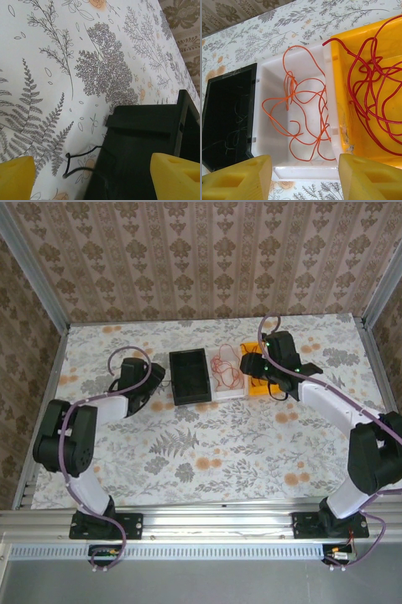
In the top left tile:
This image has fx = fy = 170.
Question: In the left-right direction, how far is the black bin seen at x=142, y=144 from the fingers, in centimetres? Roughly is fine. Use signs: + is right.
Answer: 5

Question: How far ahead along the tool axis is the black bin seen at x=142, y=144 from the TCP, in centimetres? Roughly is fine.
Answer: 4

